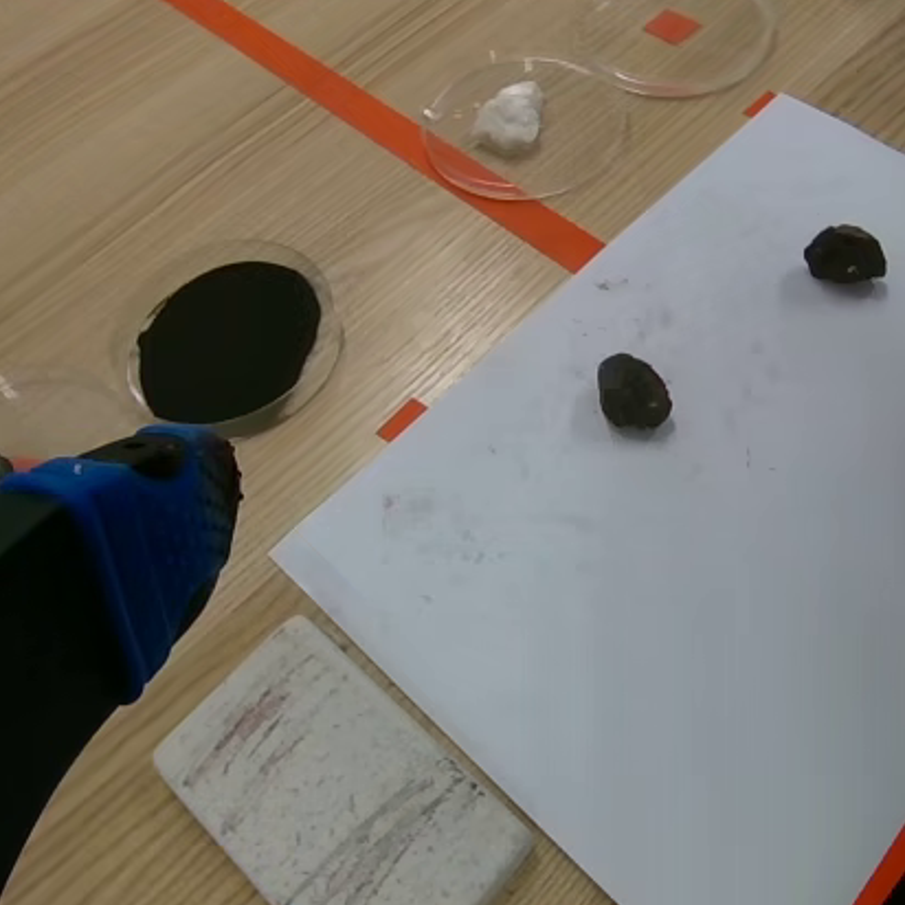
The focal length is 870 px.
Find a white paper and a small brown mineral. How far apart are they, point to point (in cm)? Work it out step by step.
White paper: pixel (688, 635), depth ≈ 26.8 cm
Small brown mineral: pixel (844, 255), depth ≈ 31.5 cm
Gap in the image plane ≈ 14.7 cm
Depth gap = 31.5 − 26.8 = 4.7 cm
Distance = √(gap in the image plane² + depth gap²) = √(14.7² + 4.7²) = 15.4 cm
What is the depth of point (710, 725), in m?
0.254
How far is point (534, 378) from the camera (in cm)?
31.9
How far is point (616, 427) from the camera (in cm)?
30.5
